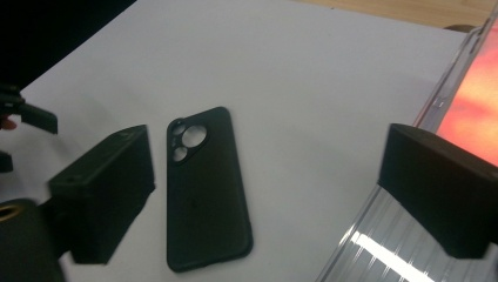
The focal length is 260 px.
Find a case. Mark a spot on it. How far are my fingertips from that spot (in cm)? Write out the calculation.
Where the fingertips would meet: at (268, 155), depth ≈ 11.2 cm
Case: at (206, 187), depth ≈ 24.3 cm
Ahead = object depth − fingertip depth = 24.3 − 11.2 = 13.1 cm
Right of the fingertips ≈ -4.9 cm
Down from the fingertips ≈ 3.8 cm
Total distance = √(ahead² + right² + down²) = √(13.1² + (-4.9)² + 3.8²) = 14.5 cm
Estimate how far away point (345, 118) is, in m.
0.254
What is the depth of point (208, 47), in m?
0.378
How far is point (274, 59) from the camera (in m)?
0.328
